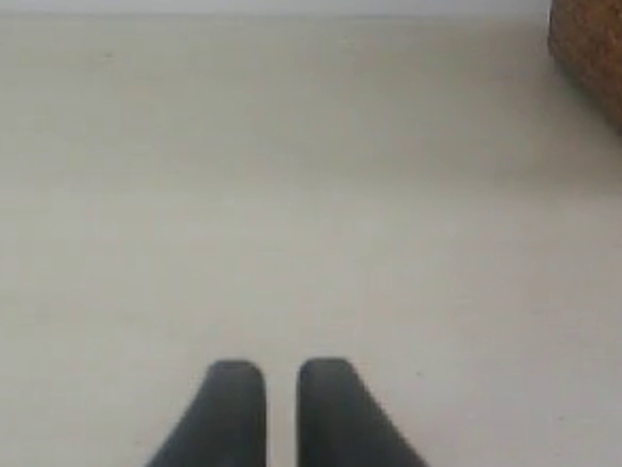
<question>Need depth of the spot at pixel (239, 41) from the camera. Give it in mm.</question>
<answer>646 millimetres.</answer>
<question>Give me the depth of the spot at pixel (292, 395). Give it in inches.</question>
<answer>4 inches.</answer>
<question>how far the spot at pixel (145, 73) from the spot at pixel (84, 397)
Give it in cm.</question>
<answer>27 centimetres.</answer>
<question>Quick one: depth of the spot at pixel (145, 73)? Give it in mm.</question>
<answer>603 millimetres.</answer>
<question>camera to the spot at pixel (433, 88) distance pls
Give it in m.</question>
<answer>0.60 metres.</answer>
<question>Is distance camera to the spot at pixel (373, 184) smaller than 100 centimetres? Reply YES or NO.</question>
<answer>YES.</answer>
